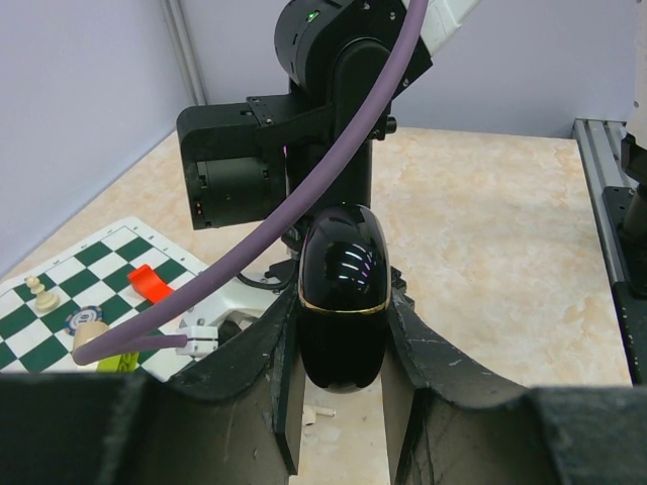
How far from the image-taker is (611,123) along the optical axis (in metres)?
0.71

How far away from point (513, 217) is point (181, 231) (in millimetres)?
438

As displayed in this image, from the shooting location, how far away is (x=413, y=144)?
0.72m

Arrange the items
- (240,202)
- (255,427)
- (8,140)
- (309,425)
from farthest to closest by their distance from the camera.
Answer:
(8,140) → (309,425) → (240,202) → (255,427)

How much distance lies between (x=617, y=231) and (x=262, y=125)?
46.6cm

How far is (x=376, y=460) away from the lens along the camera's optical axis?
13.59 inches

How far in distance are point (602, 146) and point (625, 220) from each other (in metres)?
0.23

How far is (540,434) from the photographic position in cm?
3.1

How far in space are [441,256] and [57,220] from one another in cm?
55.3

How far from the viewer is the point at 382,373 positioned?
0.381 feet

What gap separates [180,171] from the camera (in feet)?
2.36

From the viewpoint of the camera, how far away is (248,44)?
2.722 ft

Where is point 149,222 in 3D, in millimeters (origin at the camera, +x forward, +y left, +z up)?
(618, 242, 27)

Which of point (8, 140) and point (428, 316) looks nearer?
point (428, 316)

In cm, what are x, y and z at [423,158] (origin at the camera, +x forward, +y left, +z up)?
(68.3, -15.8, 13.3)

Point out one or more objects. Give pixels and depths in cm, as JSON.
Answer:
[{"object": "black case", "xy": [343, 258], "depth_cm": 10.4}]

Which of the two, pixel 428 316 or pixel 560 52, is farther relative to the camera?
pixel 560 52

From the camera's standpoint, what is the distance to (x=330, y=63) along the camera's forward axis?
8.74 inches
